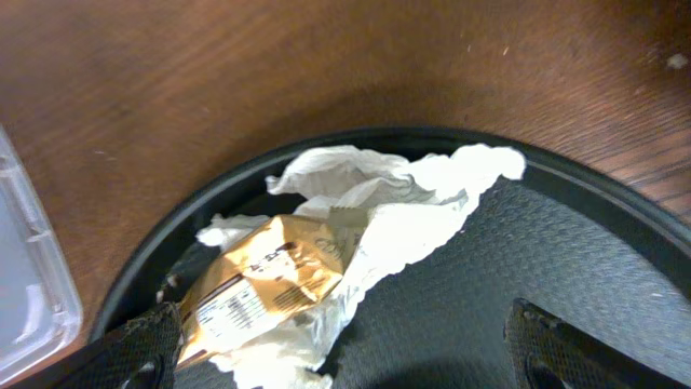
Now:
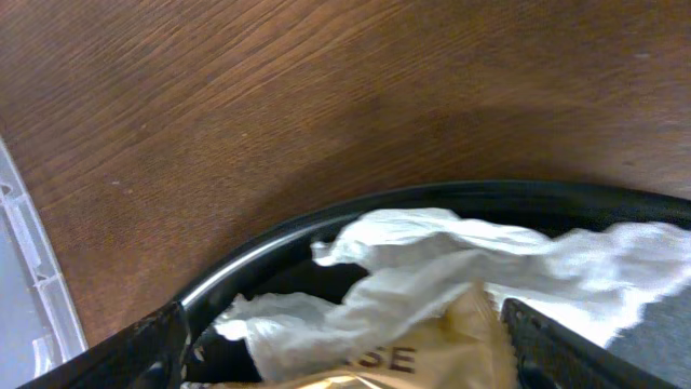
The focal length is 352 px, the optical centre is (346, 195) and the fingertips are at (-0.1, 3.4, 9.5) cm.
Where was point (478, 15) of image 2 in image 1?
[368, 21]
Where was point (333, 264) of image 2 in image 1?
[281, 193]
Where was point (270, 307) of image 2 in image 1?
[241, 225]
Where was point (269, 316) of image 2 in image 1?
[240, 228]
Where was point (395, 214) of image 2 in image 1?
[320, 151]
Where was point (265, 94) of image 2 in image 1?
[221, 79]
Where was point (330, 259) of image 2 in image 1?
[279, 189]
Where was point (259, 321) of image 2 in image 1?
[232, 230]
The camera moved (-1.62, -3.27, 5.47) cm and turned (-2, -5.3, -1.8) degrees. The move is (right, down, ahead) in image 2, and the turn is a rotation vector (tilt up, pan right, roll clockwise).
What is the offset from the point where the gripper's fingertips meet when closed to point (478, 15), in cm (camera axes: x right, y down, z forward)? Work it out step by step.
Match in image 1: (368, 21)
Lens distortion: small
Corrected for the turn = (368, 21) rotated by (2, 5.3, 1.8) degrees = (408, 5)
Shift in x = 408 - 478 = -70 px
Pixels from centre = 408 - 346 = 62 px
Depth = (focal length × move right - pixels from centre × move ahead) / shift = (352 × (-1.62) - 62 × 5.47) / (-70) = (-570.24 - 339.14) / (-70) = -909.38 / (-70) = 13.0 cm
Right of the camera = (x - centre x) × depth / focal length = (478 - 346) × 13.0 / 352 = 4.9 cm
Down from the camera = (y - centre y) × depth / focal length = (15 - 195) × 13.0 / 352 = -6.6 cm
Offset = (right, down, depth) - fingertips = (4.9, -6.6, 13.0) - (-0.1, 3.4, 9.5) = (5.0, -10.0, 3.5) cm
Between the fingers? no
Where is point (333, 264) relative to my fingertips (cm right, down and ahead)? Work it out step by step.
Match in image 1: (281, 193)
Lens distortion: small
Corrected for the turn = (281, 193) rotated by (2, 5.3, 1.8) degrees = (314, 179)
Shift in y = 179 - 264 = -85 px
Pixels from centre = 179 - 195 = -16 px
Depth = (focal length × move down - pixels from centre × move ahead) / shift = (352 × (-3.27) - (-16) × 5.47) / (-85) = (-1151.04 - (-87.52)) / (-85) = -1063.52 / (-85) = 12.5 cm
Right of the camera = (x - centre x) × depth / focal length = (333 - 346) × 12.5 / 352 = -0.5 cm
Down from the camera = (y - centre y) × depth / focal length = (264 - 195) × 12.5 / 352 = 2.5 cm
Offset = (right, down, depth) - fingertips = (-0.5, 2.5, 12.5) - (-0.1, 3.4, 9.5) = (-0.4, -0.9, 3.0) cm
Between the fingers? no
